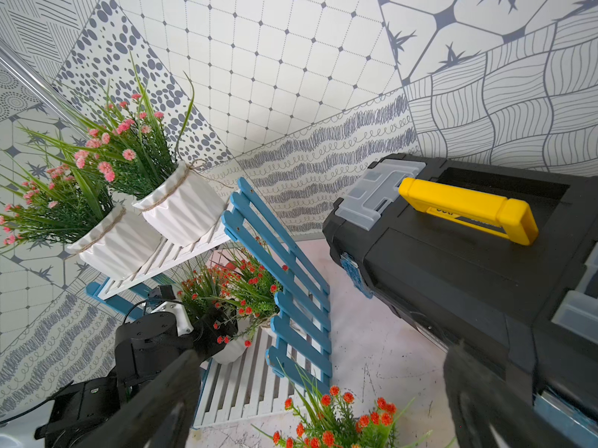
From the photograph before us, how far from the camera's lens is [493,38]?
0.29 meters

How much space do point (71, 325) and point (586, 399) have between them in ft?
3.09

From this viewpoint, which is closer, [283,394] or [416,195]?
[416,195]

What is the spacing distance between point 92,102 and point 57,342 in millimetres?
564

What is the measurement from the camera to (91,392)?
344 mm

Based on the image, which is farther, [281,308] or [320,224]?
[320,224]

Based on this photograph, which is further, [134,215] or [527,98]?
[134,215]

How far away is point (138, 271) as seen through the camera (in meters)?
0.41

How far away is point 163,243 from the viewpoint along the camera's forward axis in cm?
43.0

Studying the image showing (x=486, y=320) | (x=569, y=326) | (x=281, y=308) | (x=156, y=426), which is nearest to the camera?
(x=156, y=426)

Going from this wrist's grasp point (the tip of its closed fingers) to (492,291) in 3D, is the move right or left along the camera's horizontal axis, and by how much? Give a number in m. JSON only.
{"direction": "right", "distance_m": 0.156}

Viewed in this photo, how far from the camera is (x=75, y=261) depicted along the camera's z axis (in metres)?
0.71

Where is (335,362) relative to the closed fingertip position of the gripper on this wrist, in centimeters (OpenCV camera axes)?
(5.6, 17.4, 33.7)

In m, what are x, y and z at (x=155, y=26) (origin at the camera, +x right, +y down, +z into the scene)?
(-0.256, -0.332, 0.467)

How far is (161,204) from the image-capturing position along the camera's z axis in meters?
0.33

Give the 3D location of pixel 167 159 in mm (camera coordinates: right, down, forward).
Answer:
(-163, -76, 329)

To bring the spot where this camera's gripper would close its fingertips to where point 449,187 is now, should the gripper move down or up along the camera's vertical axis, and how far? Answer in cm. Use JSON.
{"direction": "up", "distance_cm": 8.2}

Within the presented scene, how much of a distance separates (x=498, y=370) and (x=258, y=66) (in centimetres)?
51.2

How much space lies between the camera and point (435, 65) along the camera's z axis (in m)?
0.34

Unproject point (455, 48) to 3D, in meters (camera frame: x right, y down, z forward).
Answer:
(0.211, -0.220, 0.316)

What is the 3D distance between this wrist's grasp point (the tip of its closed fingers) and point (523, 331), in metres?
0.18

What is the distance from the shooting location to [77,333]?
27.47 inches

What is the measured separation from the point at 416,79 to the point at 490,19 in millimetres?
100

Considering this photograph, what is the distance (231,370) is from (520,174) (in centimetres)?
57.0

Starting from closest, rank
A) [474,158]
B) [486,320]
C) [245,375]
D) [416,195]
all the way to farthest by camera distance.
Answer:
1. [486,320]
2. [416,195]
3. [474,158]
4. [245,375]

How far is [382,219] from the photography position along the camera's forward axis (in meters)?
0.33

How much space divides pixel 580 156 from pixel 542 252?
0.28 metres
